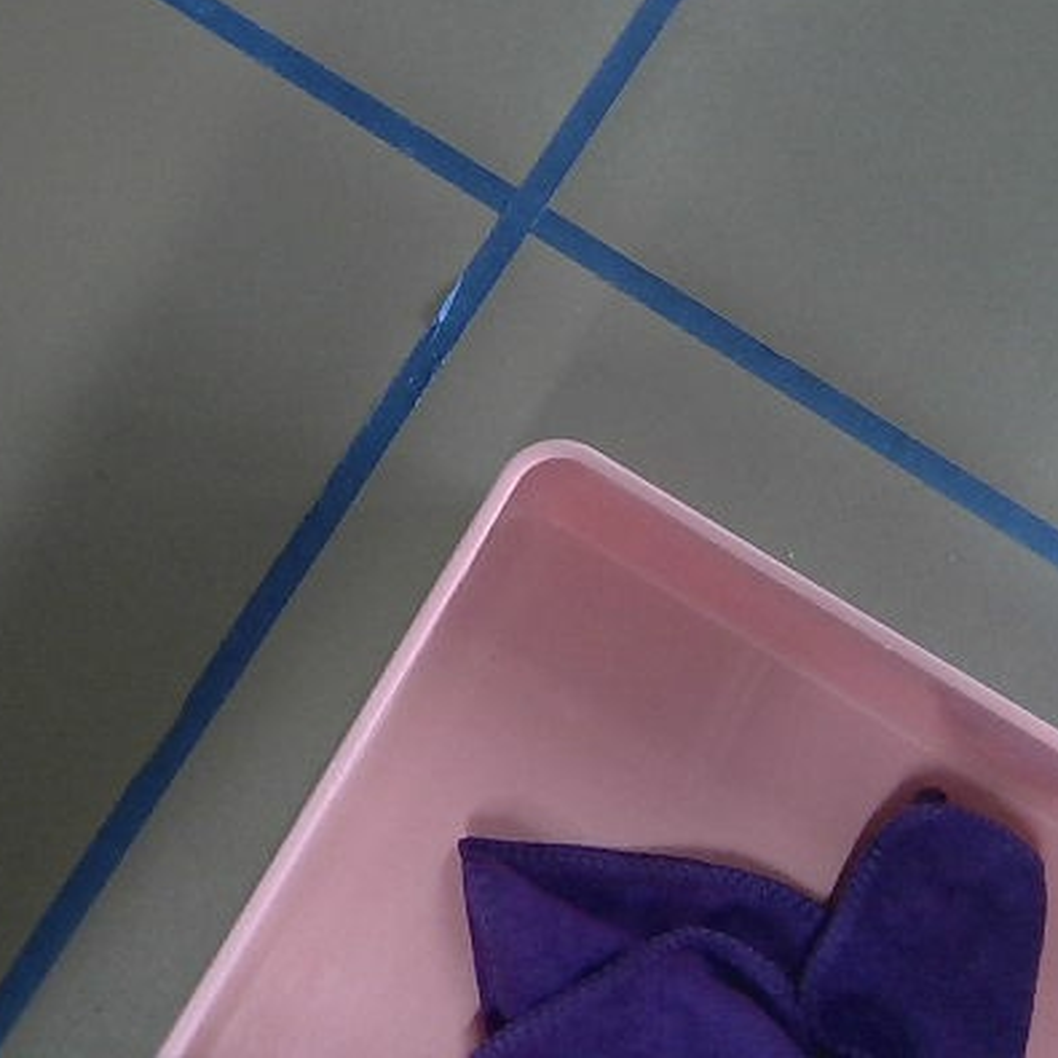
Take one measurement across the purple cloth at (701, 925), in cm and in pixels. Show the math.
Physical size ~ 17.1 cm
Endpoints: (470, 925), (1043, 925)
Size in pixels = 1043 - 470 = 573 px
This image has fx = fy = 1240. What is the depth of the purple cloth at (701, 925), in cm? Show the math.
Distance from the camera = focal length * physical size / size in pixels = 1240 * 17.1 / 573 = 37.0 cm
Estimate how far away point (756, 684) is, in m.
0.38
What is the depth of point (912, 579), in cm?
38.7
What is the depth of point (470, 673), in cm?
37.4
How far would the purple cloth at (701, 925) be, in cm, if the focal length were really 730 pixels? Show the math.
Distance from the camera = focal length * physical size / size in pixels = 730 * 17.1 / 573 = 21.8 cm
